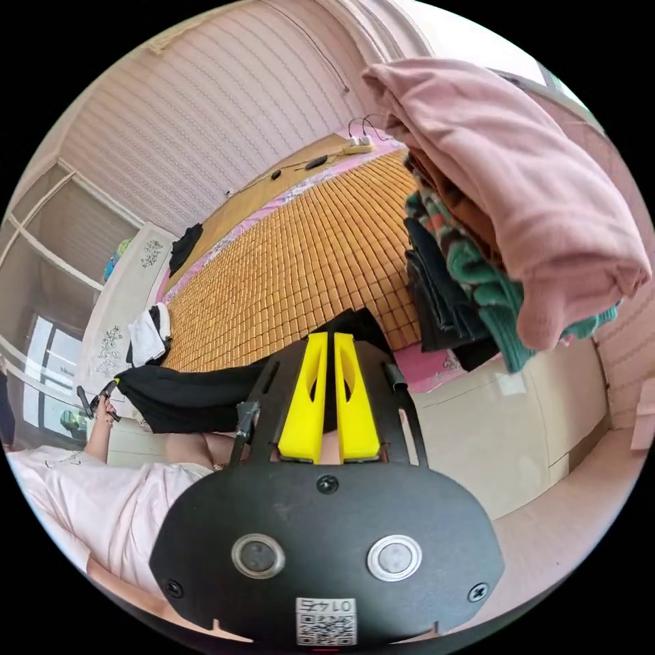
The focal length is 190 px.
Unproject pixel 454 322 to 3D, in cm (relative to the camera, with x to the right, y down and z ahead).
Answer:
(16.0, -1.6, 21.4)

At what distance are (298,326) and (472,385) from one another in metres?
0.729

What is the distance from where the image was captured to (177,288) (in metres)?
1.089

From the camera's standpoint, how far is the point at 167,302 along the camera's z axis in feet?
3.613

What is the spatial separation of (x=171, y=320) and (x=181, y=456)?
80.8 centimetres

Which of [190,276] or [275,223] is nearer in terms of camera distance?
[275,223]

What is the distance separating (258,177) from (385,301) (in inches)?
68.08

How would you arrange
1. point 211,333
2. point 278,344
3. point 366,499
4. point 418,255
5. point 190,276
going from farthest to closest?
1. point 190,276
2. point 211,333
3. point 278,344
4. point 418,255
5. point 366,499

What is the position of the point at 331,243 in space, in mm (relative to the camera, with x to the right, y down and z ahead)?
(7, -256, 501)

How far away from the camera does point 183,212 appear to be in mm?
1373

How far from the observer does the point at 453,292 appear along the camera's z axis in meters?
0.194

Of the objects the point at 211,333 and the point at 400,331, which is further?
the point at 211,333

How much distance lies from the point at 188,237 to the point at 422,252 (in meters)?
1.978

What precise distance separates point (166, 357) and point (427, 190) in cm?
117.9

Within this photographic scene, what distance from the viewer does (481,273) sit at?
0.142m

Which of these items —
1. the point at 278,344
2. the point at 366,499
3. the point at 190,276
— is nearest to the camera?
the point at 366,499

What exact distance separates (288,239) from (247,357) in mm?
415

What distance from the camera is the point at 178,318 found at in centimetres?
86.0

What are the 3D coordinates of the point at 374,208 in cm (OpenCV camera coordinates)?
(13.2, -37.1, 48.2)

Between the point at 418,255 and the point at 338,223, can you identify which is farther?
the point at 338,223

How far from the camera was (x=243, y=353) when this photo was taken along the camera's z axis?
505mm

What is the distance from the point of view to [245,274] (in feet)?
2.148

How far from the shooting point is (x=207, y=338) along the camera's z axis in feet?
2.063
